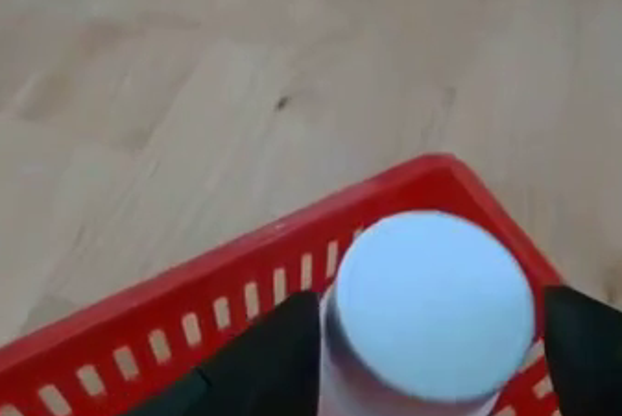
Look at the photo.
Prompt: Does the basket @ (220, 307) lie on the left-hand or right-hand side of the gripper? Tell me briefly.
Response: That's left.

Prompt: Distance the end effector must still advance to come level with the basket @ (220, 307) in centimetres? Tell me briefly.
Response: About 1.4 cm along the axis.

Prompt: distance from fingertips to the pill bottle @ (427, 348) in centimetres? Tell me briefly.
Response: About 1.4 cm straight-line.

